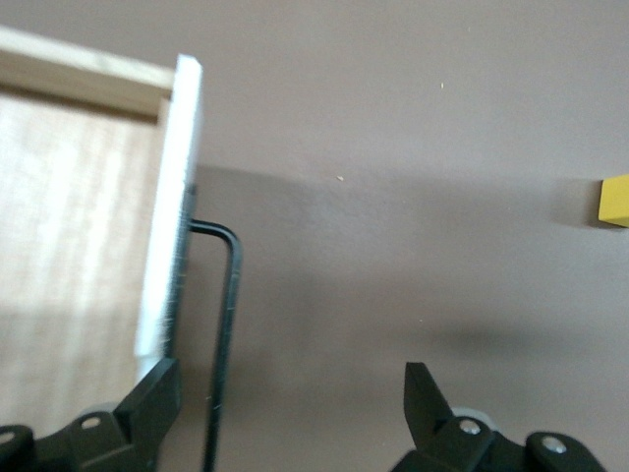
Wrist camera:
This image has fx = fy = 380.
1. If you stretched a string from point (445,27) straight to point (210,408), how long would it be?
Around 46.0 centimetres
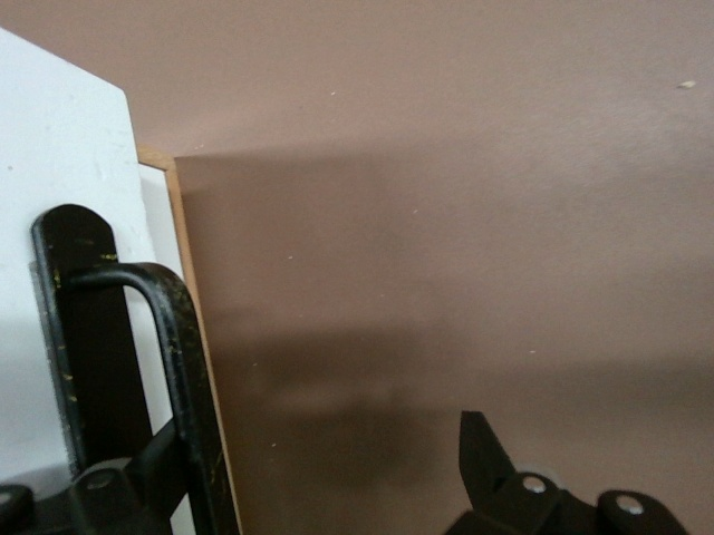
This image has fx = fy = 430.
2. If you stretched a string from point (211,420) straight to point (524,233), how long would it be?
Around 19.8 centimetres
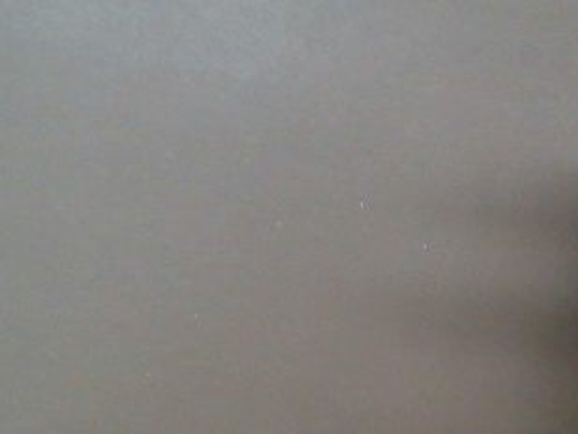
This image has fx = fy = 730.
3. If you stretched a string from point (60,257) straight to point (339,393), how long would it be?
Around 28.1 centimetres
